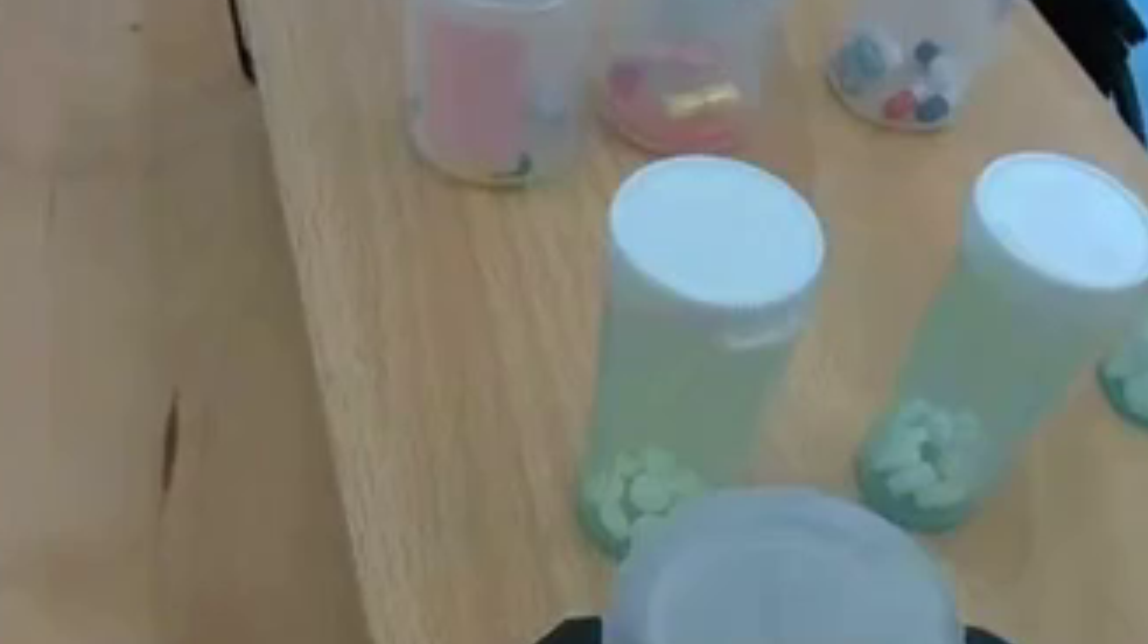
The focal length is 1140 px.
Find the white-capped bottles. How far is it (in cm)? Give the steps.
Pixel: (694, 344)
Edges: (601, 348), (785, 370)
Span in the image = √((785 − 601)² + (370 − 348)²) = 185 px
Physical span ≈ 2.5 cm
Depth = focal length × physical span / span in the image = 1140 × 2.5 / 185 = 15.4 cm
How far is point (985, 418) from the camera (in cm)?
17.5
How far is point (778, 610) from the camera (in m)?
0.101
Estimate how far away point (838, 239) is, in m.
0.239
